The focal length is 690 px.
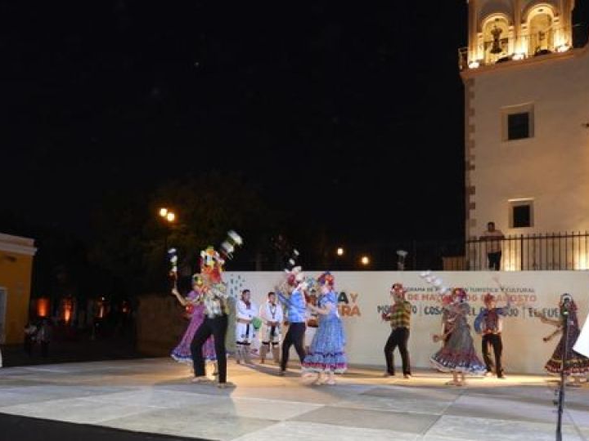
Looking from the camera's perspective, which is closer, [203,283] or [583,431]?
[583,431]

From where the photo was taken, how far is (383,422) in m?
7.91

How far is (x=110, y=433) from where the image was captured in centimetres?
689

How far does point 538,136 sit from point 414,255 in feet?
19.6

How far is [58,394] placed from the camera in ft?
30.9

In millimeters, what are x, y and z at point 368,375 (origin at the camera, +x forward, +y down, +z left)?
(14420, 3231, -1542)

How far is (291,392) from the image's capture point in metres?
10.5

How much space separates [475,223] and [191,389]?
13.6m

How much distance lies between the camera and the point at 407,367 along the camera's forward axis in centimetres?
1391

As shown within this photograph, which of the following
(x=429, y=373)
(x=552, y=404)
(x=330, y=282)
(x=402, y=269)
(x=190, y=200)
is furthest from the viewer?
(x=190, y=200)

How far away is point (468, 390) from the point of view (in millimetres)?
11602

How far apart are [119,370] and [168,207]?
20837mm

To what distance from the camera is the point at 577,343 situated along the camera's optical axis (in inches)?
313

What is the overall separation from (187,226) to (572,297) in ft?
68.8

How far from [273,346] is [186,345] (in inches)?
205

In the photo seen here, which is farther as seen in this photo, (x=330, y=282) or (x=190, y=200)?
(x=190, y=200)

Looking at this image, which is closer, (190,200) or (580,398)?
(580,398)

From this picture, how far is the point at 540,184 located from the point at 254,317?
9.88 meters

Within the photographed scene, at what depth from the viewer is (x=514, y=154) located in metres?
21.5

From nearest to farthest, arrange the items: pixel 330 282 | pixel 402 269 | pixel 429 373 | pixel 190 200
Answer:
pixel 330 282 → pixel 429 373 → pixel 402 269 → pixel 190 200

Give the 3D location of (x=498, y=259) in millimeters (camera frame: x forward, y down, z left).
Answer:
(18667, 1046, -5491)

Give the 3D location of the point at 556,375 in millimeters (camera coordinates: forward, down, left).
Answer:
(14165, 3163, -5347)

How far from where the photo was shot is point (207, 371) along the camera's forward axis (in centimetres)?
1359
